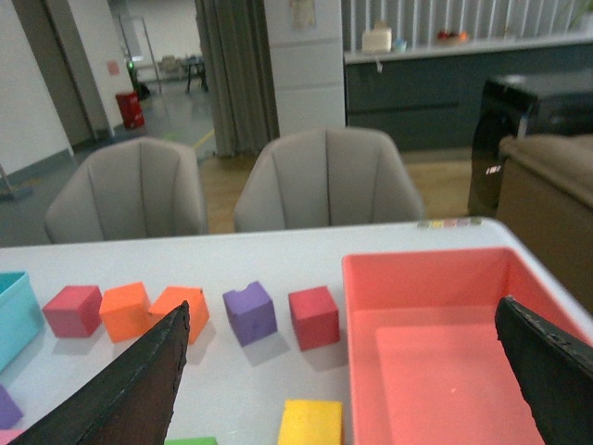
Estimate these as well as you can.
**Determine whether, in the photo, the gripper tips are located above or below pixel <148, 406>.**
above

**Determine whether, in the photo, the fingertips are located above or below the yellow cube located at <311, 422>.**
above

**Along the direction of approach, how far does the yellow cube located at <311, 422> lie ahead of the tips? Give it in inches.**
about 5.3 in

